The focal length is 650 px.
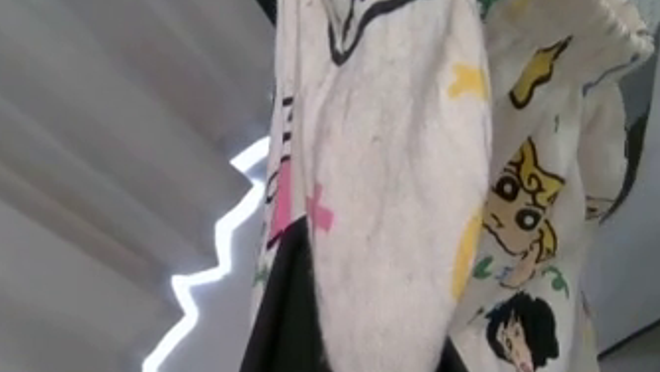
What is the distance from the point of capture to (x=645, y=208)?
1.18m

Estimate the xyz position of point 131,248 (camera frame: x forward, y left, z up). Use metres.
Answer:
(1.354, 0.430, -0.135)

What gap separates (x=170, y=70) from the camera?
139.7 centimetres

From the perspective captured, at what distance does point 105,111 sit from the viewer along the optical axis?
4.179 feet

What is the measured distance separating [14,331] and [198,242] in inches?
18.34

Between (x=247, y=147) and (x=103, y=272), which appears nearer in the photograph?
(x=103, y=272)

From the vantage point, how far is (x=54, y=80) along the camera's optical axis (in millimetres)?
1177

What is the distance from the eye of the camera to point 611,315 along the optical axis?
1089 millimetres

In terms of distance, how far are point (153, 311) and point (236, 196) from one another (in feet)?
1.14

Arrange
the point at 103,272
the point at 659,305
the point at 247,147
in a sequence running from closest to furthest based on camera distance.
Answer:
the point at 659,305 < the point at 103,272 < the point at 247,147

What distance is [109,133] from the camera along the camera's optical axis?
4.217 feet

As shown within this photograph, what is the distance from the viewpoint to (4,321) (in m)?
1.13

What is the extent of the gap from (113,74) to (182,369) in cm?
64.5

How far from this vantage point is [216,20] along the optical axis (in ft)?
4.88

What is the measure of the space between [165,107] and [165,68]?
83mm

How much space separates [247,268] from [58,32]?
63.1 cm

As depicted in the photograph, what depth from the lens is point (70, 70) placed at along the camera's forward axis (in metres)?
1.20

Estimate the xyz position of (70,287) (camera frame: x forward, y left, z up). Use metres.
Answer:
(1.230, 0.519, -0.203)

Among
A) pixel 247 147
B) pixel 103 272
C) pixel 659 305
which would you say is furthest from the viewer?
pixel 247 147

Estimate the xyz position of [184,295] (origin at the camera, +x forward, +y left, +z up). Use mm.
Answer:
(1468, 342, -258)

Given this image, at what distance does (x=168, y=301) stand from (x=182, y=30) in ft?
1.97
